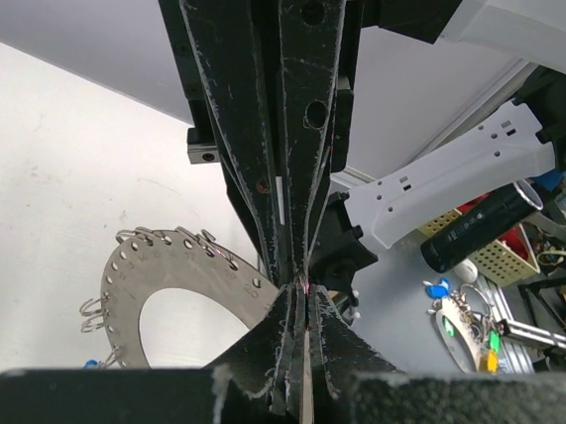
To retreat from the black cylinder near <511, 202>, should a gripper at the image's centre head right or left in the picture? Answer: left
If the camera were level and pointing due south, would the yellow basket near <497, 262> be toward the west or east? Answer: west
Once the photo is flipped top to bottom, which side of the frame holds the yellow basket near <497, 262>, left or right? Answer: right
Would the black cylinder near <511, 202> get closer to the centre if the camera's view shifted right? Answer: yes
